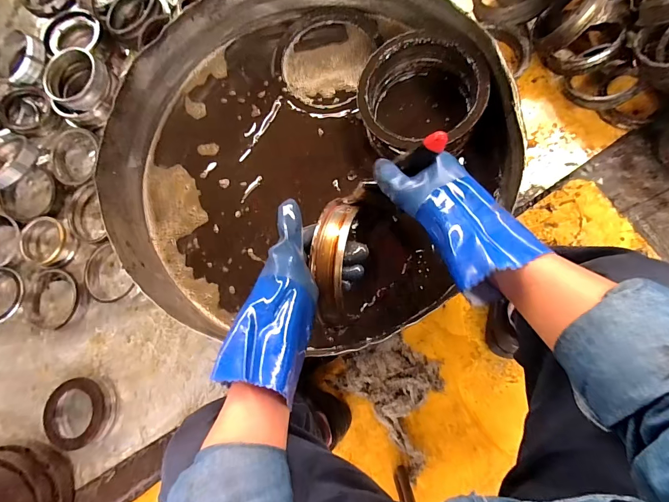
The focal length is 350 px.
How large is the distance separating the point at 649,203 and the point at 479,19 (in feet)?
1.84

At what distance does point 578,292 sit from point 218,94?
57.1 centimetres

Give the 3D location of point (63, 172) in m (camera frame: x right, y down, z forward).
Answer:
(-0.666, -0.194, 0.885)

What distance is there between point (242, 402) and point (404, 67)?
0.50m

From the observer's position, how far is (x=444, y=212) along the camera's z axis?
0.34 meters

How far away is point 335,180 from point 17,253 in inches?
32.47

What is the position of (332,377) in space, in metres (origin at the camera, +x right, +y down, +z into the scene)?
(-0.004, 0.273, 0.764)

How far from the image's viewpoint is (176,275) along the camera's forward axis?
0.53 metres

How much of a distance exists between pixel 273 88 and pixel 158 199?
25.5 centimetres

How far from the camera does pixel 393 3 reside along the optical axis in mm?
514

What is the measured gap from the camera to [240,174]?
544 mm

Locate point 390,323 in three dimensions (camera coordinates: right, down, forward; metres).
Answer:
(0.080, 0.102, 0.490)

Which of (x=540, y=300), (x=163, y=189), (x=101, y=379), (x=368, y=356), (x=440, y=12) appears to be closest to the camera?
(x=540, y=300)

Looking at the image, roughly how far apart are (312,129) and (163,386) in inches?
24.84

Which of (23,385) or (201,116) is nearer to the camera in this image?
(201,116)

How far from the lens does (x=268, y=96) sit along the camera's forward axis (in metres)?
0.57

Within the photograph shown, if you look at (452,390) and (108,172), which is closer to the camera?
(108,172)

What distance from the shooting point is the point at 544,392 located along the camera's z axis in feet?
1.16

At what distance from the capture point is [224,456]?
0.29 m

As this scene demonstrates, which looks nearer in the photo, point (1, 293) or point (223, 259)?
point (223, 259)

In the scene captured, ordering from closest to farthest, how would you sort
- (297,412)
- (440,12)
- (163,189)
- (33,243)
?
(297,412) < (440,12) < (163,189) < (33,243)

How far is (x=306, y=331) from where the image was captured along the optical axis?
1.175 feet

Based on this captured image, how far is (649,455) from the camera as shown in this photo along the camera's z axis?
0.22m
